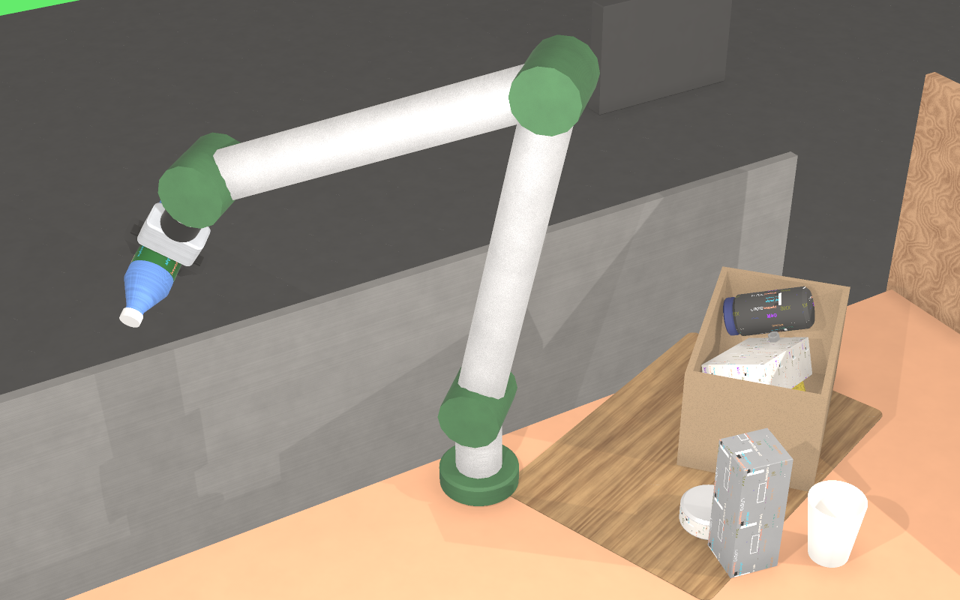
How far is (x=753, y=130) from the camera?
4.746 m

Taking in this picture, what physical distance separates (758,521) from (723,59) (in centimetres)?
347.0

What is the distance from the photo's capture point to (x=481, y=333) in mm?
1825

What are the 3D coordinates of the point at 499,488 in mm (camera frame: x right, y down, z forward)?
(27, 270, 1956)

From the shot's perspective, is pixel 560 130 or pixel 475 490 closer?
pixel 560 130

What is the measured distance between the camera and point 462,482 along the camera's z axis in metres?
1.961

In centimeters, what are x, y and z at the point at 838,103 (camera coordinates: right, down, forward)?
(129.0, -70.5, 491.2)

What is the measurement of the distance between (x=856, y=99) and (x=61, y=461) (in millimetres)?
3620

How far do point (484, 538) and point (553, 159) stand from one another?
22.58 inches

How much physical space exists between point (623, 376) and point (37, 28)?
12.522 ft

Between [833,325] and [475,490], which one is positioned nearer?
[475,490]

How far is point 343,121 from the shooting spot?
167.7 centimetres

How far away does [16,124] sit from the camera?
15.919 feet

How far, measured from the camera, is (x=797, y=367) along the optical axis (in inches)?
81.89

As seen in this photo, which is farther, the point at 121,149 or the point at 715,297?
the point at 121,149

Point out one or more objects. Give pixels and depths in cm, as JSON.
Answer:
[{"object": "box", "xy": [749, 502], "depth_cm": 177.5}]

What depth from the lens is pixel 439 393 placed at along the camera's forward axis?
7.920 feet

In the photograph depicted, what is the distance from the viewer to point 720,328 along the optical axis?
2218 millimetres
